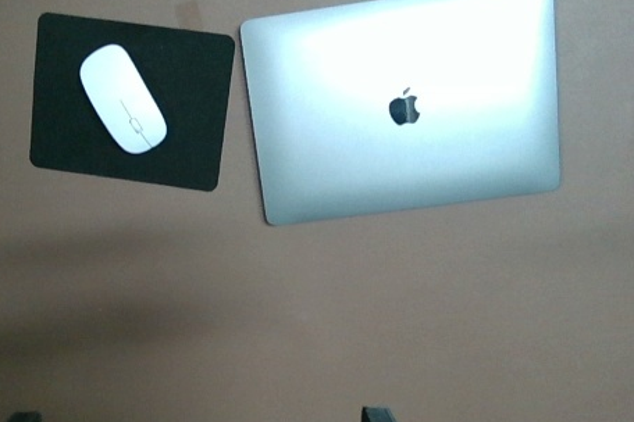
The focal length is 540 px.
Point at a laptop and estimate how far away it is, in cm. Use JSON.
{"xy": [416, 100], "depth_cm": 53.8}
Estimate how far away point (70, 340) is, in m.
0.620
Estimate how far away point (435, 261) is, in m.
0.574
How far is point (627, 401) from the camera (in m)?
0.588
